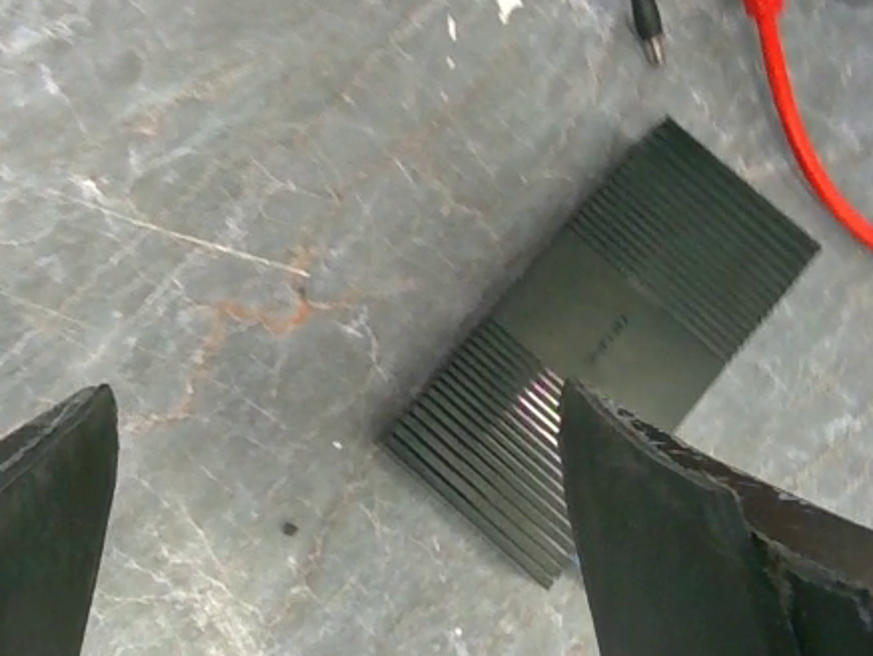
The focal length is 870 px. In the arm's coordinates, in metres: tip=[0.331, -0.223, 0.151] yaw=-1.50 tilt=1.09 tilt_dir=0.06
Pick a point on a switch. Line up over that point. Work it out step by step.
Switch: at (610, 339)
Where the gripper would land: (336, 446)
Offset right in the picture ≈ 0.083 m
Offset up in the picture ≈ 0.031 m
Picture right, in the arm's axes = (cos(yaw), sin(yaw)) = (cos(-1.50), sin(-1.50)) = (0.071, -0.997)
Picture up, in the arm's axes = (-sin(yaw), cos(yaw)) = (0.997, 0.071)
Move = offset right × picture right + offset up × picture up = 0.083 × (0.071, -0.997) + 0.031 × (0.997, 0.071) = (0.037, -0.081) m
New position = tip + move = (0.331, -0.223) + (0.037, -0.081) = (0.368, -0.304) m
Distance to move = √(0.037² + (-0.081)²) = 0.089 m
Lined up already (within 0.02 m)? 0.089 ≥ 0.02, so no
